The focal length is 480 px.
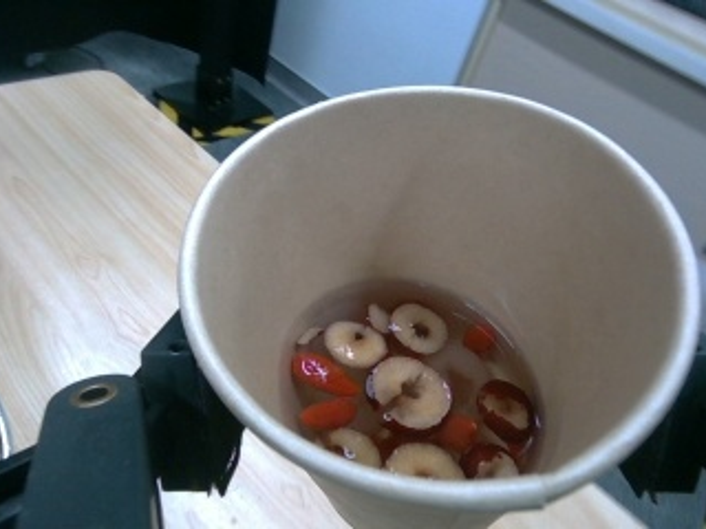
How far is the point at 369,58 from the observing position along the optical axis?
1.579 metres

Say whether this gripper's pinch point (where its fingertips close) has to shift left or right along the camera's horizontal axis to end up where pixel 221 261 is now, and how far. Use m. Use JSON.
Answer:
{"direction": "left", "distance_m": 0.035}

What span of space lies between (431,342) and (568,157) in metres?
0.055

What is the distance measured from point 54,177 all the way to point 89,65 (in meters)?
1.394

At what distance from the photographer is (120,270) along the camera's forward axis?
42.5cm

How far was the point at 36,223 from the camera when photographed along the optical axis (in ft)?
1.440

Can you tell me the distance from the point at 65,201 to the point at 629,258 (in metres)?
0.505

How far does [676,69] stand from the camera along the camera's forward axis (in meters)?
1.034

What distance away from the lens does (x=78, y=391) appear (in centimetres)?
6.8

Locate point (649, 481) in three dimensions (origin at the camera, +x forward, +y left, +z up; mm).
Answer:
(73, -47, -34)

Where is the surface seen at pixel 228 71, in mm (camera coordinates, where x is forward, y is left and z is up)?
(1612, 415, 646)

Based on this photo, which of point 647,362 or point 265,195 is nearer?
point 647,362

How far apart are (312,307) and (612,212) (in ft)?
0.245

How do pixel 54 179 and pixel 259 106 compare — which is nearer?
pixel 54 179

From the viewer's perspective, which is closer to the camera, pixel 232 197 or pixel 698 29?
pixel 232 197

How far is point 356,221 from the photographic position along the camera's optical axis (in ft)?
0.394

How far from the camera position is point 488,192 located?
0.107 meters

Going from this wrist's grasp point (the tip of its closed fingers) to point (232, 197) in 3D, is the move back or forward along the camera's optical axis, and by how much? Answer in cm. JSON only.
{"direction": "back", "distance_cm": 2.8}

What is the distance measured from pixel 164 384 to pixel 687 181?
136.4 cm

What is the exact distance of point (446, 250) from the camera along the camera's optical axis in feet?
0.422

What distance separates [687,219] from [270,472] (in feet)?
4.076

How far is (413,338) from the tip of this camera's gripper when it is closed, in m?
0.015

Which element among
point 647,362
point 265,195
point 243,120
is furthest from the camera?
point 243,120

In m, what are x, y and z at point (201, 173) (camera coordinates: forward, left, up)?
(0.538, 0.167, 0.102)

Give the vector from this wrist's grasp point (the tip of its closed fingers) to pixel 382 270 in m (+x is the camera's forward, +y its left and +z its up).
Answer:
(0.026, 0.004, 0.005)

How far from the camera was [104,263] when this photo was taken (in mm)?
426

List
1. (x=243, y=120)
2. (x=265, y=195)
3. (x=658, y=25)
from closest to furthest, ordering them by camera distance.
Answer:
(x=265, y=195) → (x=658, y=25) → (x=243, y=120)
